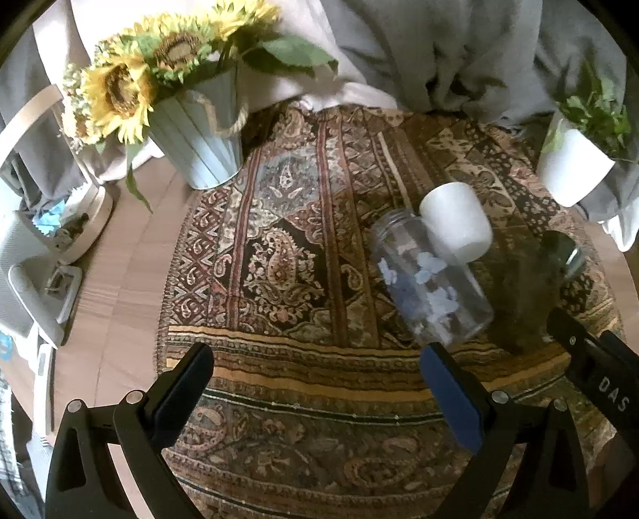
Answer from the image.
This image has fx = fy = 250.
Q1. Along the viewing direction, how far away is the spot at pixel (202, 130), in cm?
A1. 25.1 centimetres.

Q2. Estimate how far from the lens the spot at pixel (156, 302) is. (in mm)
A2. 247 millimetres.

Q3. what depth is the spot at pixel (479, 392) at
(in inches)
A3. 2.5 inches.

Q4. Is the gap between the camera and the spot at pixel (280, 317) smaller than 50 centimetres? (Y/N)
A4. Y.

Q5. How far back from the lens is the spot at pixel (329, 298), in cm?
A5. 23.7 centimetres.

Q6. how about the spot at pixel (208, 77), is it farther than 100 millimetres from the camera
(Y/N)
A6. Y.

